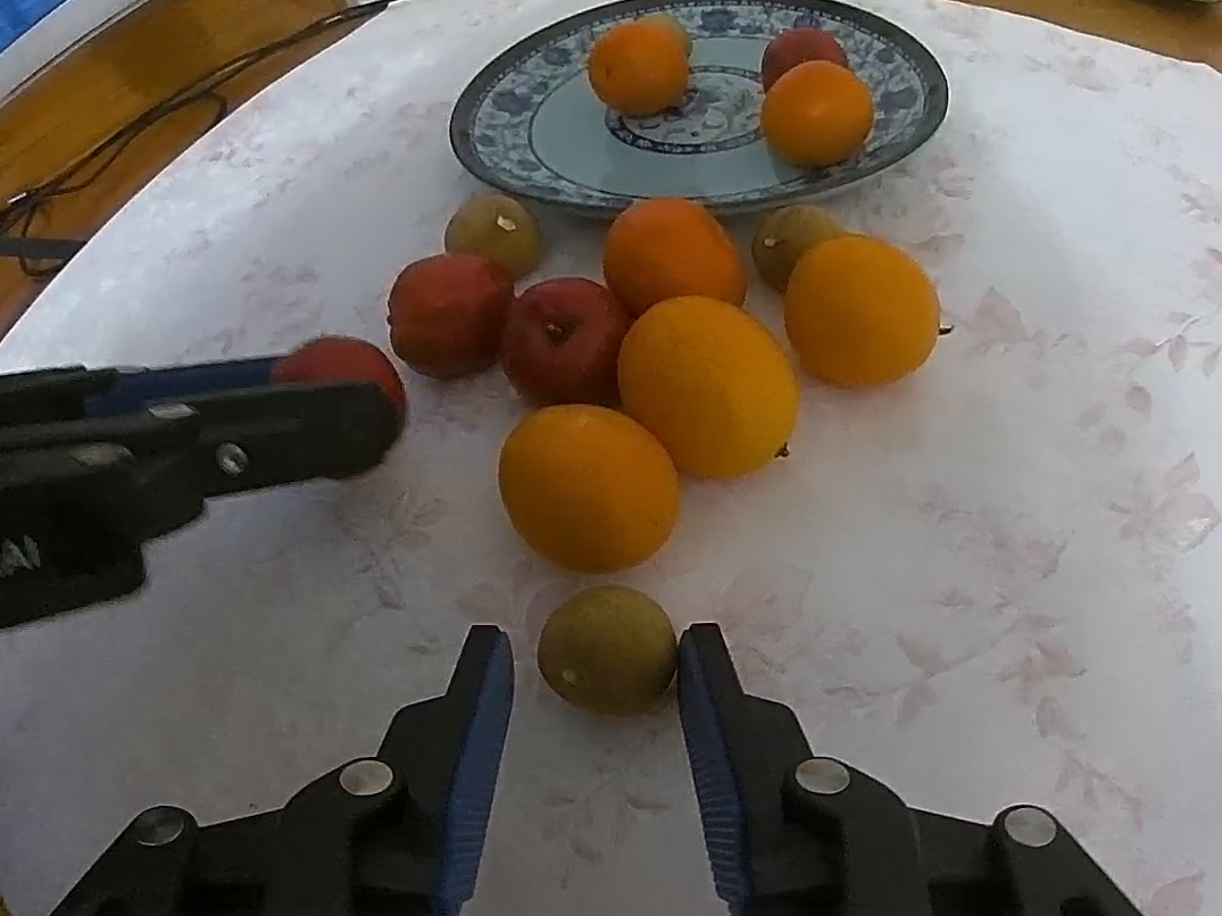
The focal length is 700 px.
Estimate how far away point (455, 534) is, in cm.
15.8
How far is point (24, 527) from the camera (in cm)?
6.3
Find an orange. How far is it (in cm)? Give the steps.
Pixel: (707, 376)
Opposite edges: (644, 315), (775, 455)
Apparent size = √((775 - 644)² + (455 - 315)²) = 192 px
True size ≈ 3.9 cm
Distance = focal length · true size / apparent size = 700 · 3.9 / 192 = 14.2 cm
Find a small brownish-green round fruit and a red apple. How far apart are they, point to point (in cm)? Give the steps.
Small brownish-green round fruit: pixel (606, 643), depth ≈ 11.4 cm
Red apple: pixel (448, 305), depth ≈ 16.2 cm
Offset in the image plane ≈ 7.7 cm
Depth offset = 16.2 - 11.4 = 4.8 cm
Distance = √(offset in the image plane² + depth offset²) = √(7.7² + 4.8²) = 9.1 cm
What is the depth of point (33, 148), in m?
0.435
